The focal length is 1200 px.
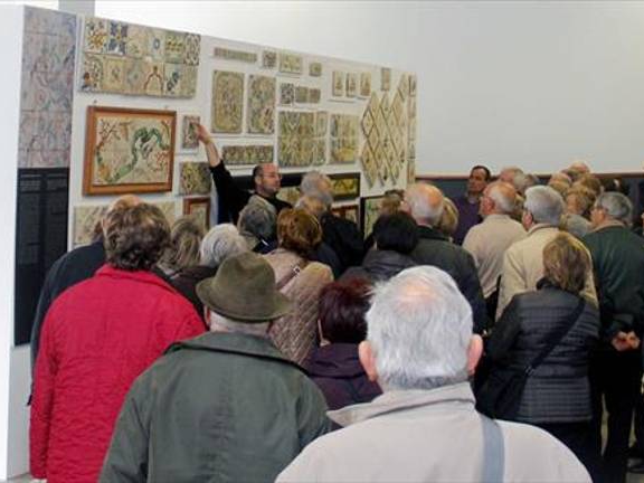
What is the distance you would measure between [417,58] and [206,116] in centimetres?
825

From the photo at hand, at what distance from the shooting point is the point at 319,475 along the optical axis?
2.28m

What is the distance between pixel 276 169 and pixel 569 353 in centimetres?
385

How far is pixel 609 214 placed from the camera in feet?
24.4

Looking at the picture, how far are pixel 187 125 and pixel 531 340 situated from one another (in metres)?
3.71

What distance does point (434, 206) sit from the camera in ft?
23.5

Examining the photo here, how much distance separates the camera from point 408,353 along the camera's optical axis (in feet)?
7.82

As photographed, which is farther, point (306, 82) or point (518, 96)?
point (518, 96)

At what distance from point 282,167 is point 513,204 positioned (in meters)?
2.78

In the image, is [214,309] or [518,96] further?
[518,96]

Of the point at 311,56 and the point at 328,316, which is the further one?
the point at 311,56

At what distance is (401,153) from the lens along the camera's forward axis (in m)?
13.2

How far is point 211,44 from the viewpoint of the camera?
894cm

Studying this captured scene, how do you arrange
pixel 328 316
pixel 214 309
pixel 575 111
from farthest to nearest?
pixel 575 111 → pixel 328 316 → pixel 214 309

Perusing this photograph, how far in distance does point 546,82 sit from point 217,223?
799 centimetres

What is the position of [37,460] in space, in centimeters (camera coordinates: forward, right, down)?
(463, -110, 85)

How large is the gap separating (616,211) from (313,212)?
2.01 m

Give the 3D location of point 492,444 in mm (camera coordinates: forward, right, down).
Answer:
(2311, 328, 390)

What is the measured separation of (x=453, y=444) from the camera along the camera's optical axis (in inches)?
90.6

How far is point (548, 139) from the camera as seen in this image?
52.4ft

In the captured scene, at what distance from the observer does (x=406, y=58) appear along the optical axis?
16.8 meters

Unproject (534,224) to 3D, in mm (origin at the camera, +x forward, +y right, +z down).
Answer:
(7248, 1284, -105)

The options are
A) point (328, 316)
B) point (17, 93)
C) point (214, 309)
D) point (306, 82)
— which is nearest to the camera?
point (214, 309)
